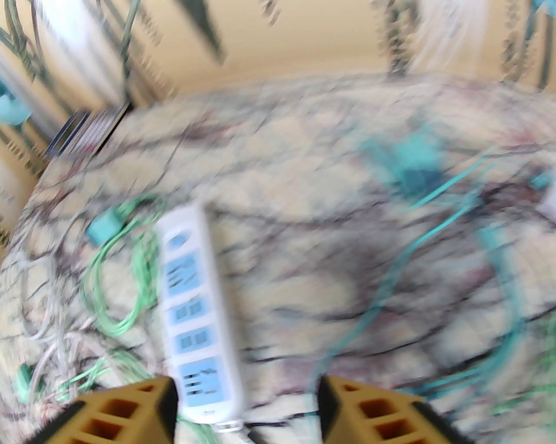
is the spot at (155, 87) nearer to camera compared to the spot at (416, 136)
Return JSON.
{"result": false}
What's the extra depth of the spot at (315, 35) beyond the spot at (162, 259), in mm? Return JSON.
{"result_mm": 83}
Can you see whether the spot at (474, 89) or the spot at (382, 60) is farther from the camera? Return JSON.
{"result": "spot at (382, 60)"}
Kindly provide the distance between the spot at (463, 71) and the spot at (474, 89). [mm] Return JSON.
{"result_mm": 58}
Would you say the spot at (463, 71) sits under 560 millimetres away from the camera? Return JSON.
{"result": true}
